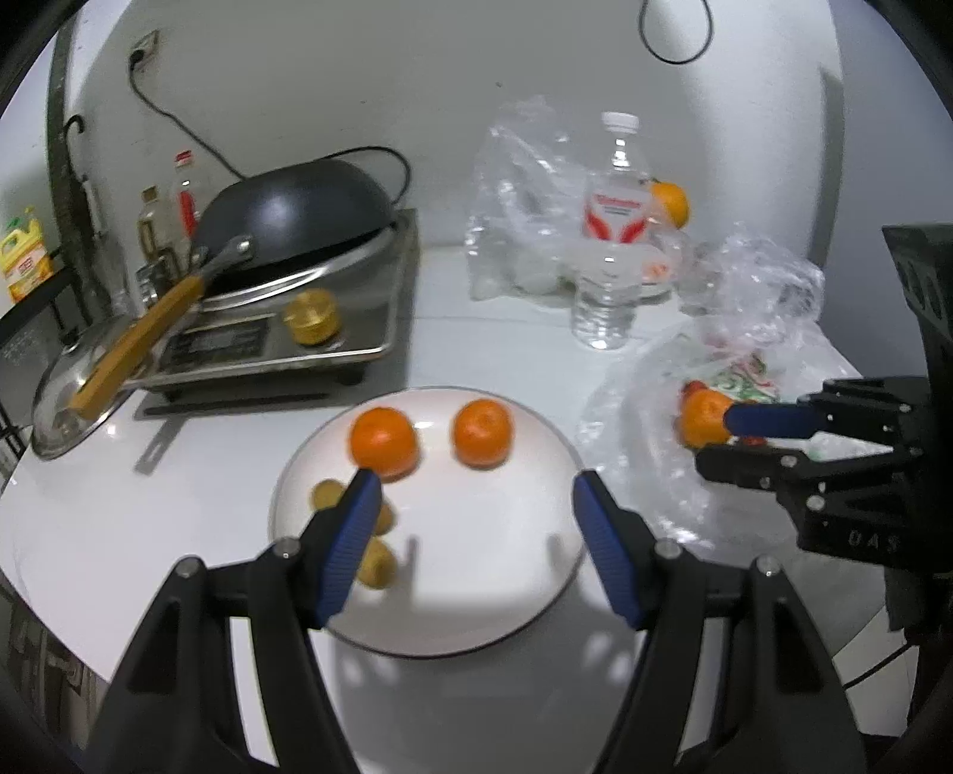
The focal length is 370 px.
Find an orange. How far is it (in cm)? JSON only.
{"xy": [385, 447], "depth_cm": 20.3}
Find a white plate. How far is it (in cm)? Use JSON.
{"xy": [488, 546], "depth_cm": 18.6}
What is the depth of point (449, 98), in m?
0.465
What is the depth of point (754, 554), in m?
0.160
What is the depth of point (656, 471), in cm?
20.1
